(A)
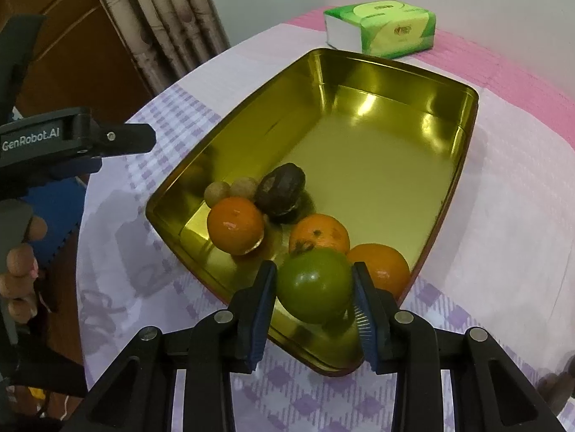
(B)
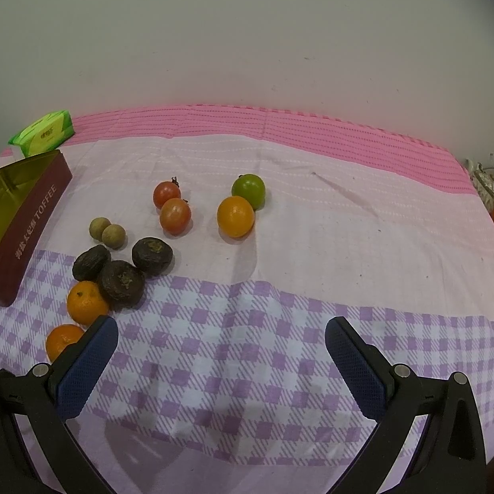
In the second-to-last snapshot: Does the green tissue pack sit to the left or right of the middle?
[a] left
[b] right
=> b
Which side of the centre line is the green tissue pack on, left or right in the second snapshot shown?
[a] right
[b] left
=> b
